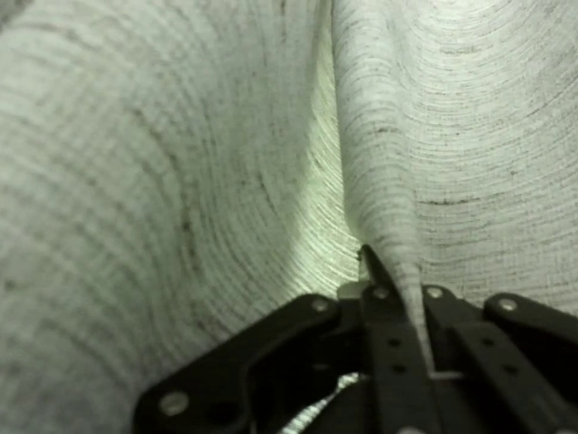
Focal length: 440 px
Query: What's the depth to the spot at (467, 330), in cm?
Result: Estimated at 10.0 cm.
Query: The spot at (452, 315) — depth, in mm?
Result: Depth: 115 mm.
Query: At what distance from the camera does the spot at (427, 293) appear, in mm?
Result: The spot at (427, 293) sits about 127 mm away.
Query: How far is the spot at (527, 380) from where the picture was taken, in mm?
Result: Around 84 mm.
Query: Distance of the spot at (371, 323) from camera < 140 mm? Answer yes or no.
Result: Yes
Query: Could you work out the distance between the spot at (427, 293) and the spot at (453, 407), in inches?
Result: Best guess: 1.7 in.
